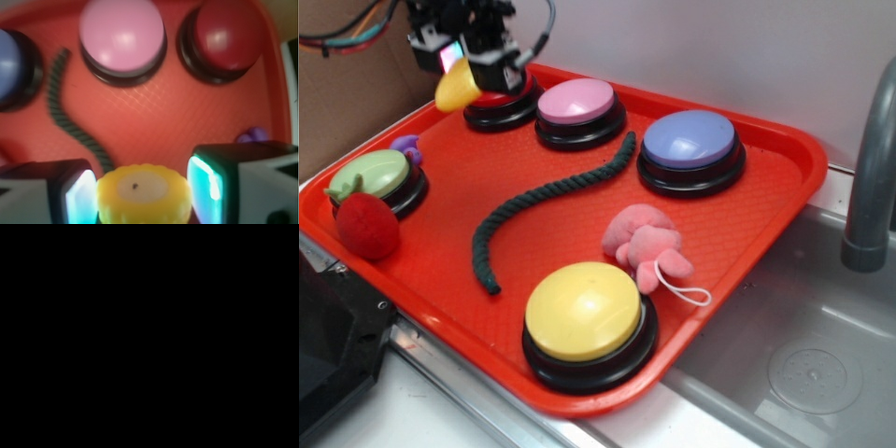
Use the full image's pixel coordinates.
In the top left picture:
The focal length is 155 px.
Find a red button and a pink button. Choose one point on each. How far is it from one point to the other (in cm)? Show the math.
Red button: at (224, 35), depth ≈ 12.0 cm
Pink button: at (122, 35), depth ≈ 12.0 cm
Offset in the image plane ≈ 8.2 cm
Depth offset = 12.0 − 12.0 = 0.0 cm
Total distance = √(offset in the image plane² + depth offset²) = √(8.2² + 0.0²) = 8.2 cm
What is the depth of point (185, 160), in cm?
16.3
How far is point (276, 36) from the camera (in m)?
0.155
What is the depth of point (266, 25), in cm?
15.6
